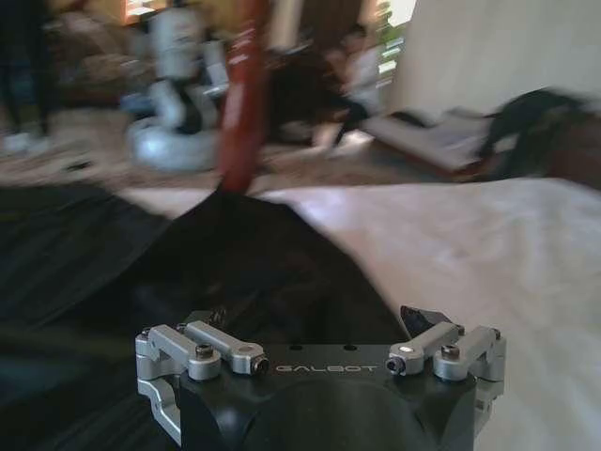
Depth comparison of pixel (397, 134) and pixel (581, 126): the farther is pixel (397, 134).
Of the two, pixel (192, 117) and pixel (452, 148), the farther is pixel (452, 148).
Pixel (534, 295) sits 0.5 m from the camera.
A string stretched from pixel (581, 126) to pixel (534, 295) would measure 2.6 m.
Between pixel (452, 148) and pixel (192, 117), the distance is 2.0 m.
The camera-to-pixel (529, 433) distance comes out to 0.3 m.
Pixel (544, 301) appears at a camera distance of 0.5 m.
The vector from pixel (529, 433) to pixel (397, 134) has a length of 3.3 m.
